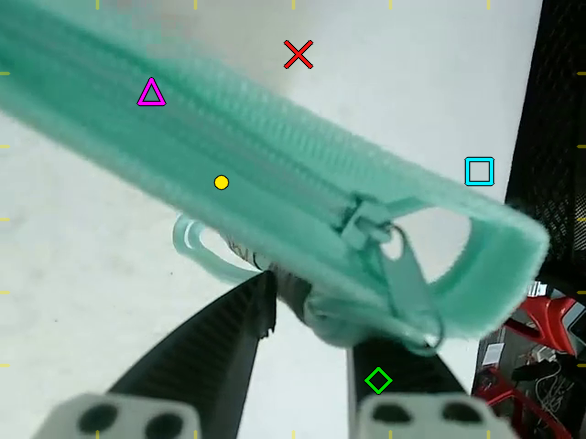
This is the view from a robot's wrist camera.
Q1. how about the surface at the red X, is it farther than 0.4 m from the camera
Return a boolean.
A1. false

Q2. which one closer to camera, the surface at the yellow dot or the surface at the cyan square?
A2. surface at the yellow dot

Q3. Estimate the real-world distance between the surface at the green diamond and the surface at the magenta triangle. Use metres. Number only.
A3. 0.080

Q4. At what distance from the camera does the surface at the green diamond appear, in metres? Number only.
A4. 0.091

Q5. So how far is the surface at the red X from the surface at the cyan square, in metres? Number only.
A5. 0.199

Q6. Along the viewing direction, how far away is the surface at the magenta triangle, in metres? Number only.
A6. 0.091

